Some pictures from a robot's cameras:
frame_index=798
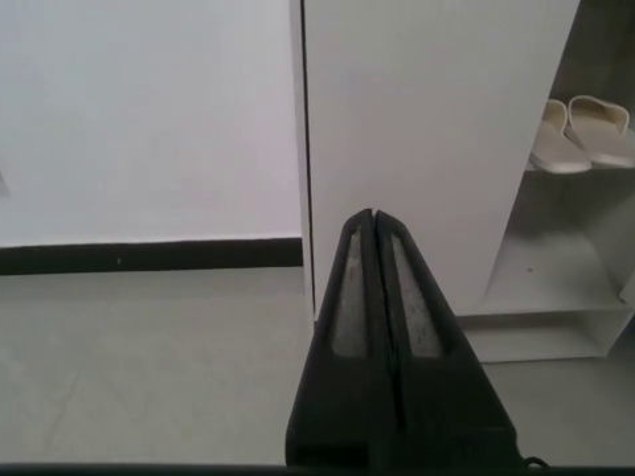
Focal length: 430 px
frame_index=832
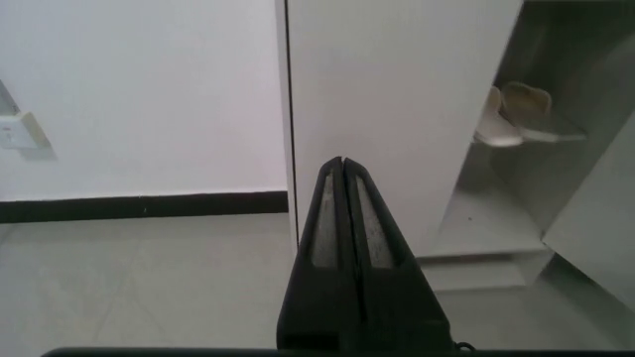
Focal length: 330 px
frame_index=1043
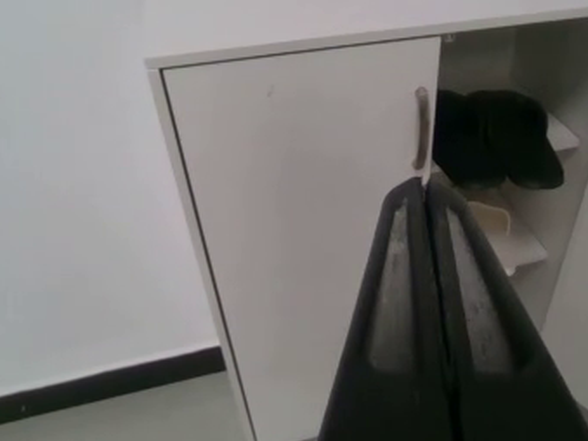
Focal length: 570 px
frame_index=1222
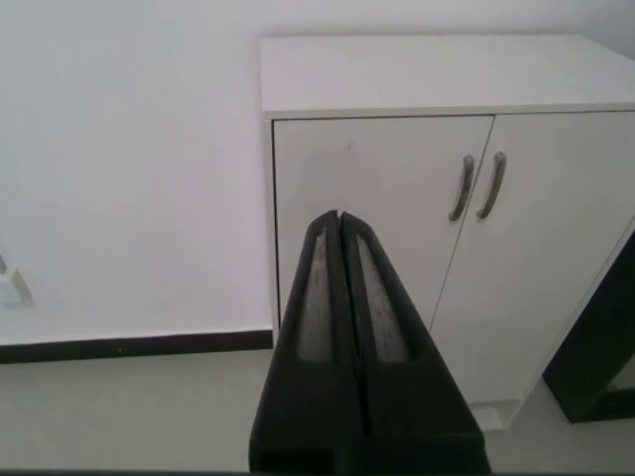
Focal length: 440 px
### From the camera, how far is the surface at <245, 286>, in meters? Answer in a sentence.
Looking through the camera, the surface at <245, 286> is about 1.042 meters away.

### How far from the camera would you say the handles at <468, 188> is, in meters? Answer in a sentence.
The estimated depth of the handles at <468, 188> from the camera is 0.560 meters.

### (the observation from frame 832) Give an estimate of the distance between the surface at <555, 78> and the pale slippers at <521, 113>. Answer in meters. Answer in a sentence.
The Euclidean distance from the surface at <555, 78> to the pale slippers at <521, 113> measures 0.133 meters.

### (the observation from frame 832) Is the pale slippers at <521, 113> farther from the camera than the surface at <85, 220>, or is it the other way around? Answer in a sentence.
As for the pale slippers at <521, 113> and the surface at <85, 220>, the farther away is the surface at <85, 220>.

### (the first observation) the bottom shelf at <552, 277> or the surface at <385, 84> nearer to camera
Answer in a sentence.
Out of the bottom shelf at <552, 277> and the surface at <385, 84>, closest to the camera is the surface at <385, 84>.

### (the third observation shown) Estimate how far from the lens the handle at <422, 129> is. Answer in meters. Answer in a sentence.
The camera depth at the handle at <422, 129> is 0.563 meters.

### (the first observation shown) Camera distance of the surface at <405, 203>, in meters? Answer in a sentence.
The image puts the surface at <405, 203> at a depth of 0.515 meters.

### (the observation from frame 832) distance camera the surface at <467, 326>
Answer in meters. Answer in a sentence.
The depth of the surface at <467, 326> is 0.689 meters.

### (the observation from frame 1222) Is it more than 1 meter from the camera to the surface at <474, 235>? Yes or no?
No.

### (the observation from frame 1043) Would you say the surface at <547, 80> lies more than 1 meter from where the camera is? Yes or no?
No.

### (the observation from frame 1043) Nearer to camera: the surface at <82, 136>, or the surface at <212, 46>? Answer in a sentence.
Weighing the surface at <82, 136> against the surface at <212, 46> for camera distance, the nearer is the surface at <212, 46>.

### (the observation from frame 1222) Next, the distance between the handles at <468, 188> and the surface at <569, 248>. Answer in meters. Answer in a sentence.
The real-world distance between the handles at <468, 188> and the surface at <569, 248> is approximately 0.229 meters.

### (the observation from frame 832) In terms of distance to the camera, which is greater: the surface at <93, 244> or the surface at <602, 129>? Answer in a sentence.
Between the surface at <93, 244> and the surface at <602, 129>, the greater distance from the camera belongs to the surface at <93, 244>.

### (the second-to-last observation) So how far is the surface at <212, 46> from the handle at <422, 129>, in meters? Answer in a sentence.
Measured point to point, the surface at <212, 46> and the handle at <422, 129> are 0.218 meters apart.

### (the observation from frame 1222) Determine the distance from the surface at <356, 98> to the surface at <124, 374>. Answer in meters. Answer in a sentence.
A string stretched from the surface at <356, 98> to the surface at <124, 374> would measure 0.957 meters.

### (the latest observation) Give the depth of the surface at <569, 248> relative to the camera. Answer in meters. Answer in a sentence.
The depth of the surface at <569, 248> is 0.669 meters.

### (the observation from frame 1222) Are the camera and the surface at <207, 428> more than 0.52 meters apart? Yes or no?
Yes.

